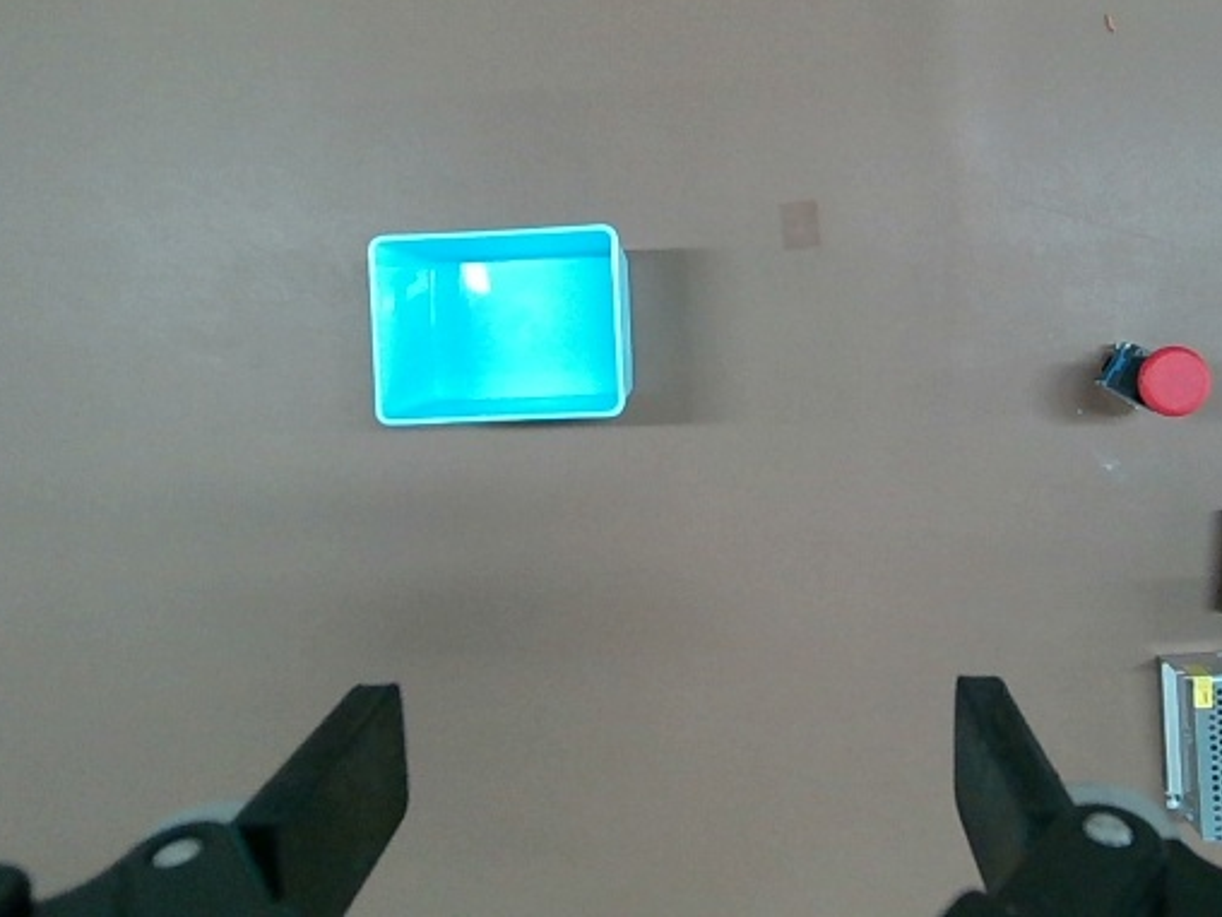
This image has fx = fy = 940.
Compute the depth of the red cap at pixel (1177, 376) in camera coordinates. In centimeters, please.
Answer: about 50.2 centimeters
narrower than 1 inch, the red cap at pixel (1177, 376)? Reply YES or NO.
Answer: NO
